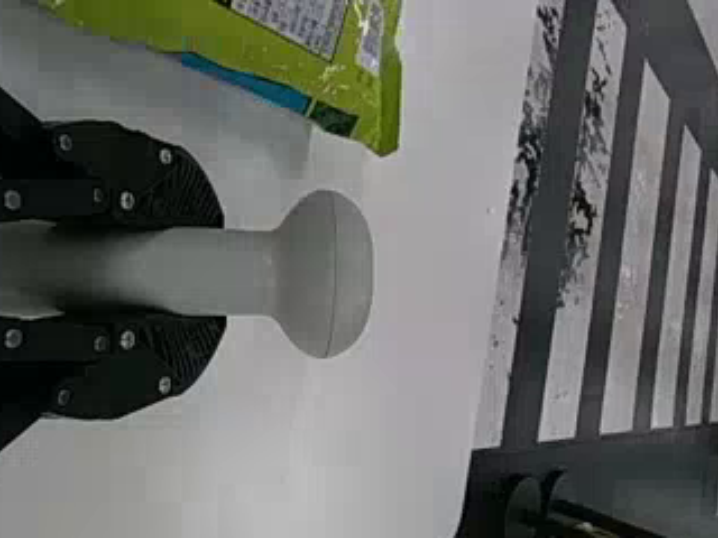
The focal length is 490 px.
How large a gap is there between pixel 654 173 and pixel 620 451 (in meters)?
1.767

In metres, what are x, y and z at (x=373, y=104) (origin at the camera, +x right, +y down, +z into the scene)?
(0.009, -0.096, 0.282)

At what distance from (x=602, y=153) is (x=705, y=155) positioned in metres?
2.210

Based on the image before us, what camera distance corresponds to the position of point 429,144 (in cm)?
40.0

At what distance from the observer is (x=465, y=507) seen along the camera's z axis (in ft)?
5.852

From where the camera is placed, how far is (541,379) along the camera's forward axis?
7.009 feet

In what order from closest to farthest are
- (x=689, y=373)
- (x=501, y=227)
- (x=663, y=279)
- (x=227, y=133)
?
(x=227, y=133), (x=501, y=227), (x=663, y=279), (x=689, y=373)

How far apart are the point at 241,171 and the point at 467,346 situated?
266 millimetres

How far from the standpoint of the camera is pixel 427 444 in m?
0.416

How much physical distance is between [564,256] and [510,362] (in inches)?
24.49

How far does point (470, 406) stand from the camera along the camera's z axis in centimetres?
45.6

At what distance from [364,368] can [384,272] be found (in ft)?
0.241

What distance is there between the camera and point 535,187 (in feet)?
6.605

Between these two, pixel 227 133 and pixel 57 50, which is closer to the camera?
pixel 57 50

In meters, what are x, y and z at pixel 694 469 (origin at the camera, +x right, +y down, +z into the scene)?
(2.993, 1.795, 4.204)

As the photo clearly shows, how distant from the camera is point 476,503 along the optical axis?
6.022 ft

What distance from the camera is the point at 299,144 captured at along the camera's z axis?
12.34 inches

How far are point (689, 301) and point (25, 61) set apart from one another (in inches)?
180.74

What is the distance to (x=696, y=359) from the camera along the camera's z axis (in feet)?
13.322

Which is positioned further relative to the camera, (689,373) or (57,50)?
(689,373)

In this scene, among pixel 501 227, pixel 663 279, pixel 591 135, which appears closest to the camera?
pixel 501 227

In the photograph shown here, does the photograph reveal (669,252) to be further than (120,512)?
Yes

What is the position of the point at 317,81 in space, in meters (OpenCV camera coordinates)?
(-0.022, -0.101, 0.262)
